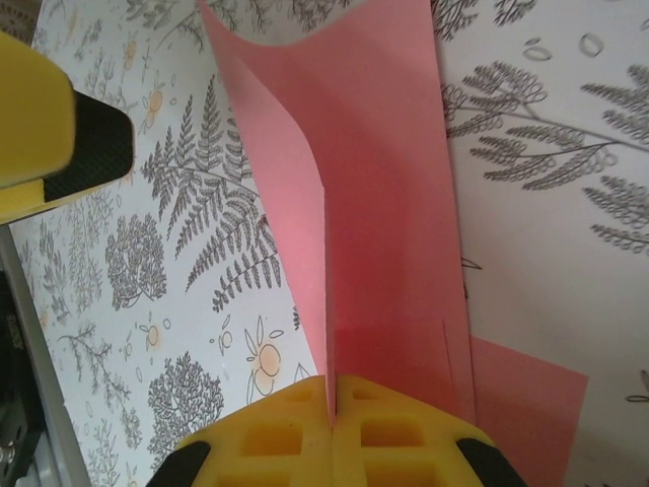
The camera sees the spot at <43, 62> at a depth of 5.6 cm.
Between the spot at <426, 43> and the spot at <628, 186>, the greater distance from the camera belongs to the spot at <426, 43>.
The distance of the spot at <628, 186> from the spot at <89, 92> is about 32.3 cm.
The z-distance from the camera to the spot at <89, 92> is 28.1 cm.
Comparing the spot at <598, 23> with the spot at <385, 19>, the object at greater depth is the spot at <385, 19>.
